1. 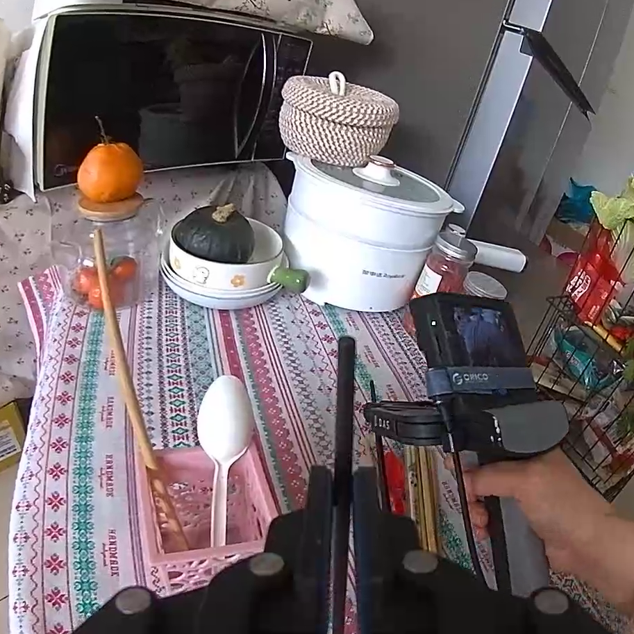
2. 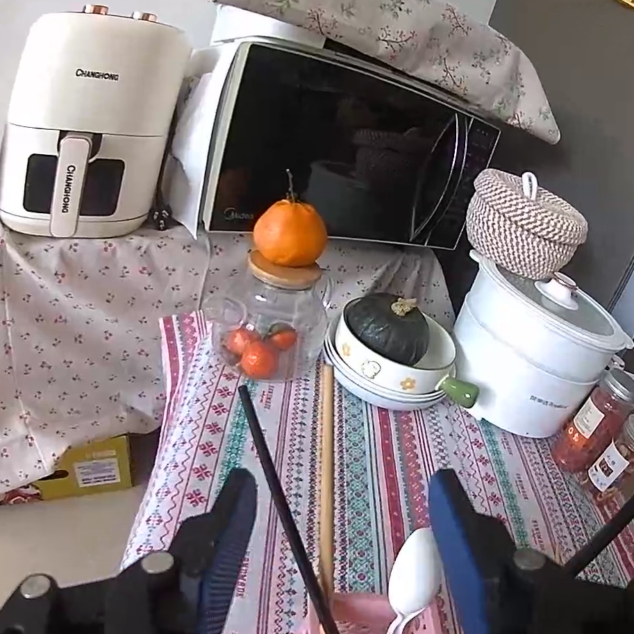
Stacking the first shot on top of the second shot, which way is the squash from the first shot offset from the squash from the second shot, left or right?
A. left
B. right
A.

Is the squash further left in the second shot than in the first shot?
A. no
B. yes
A.

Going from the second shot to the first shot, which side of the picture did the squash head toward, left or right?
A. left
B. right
A.

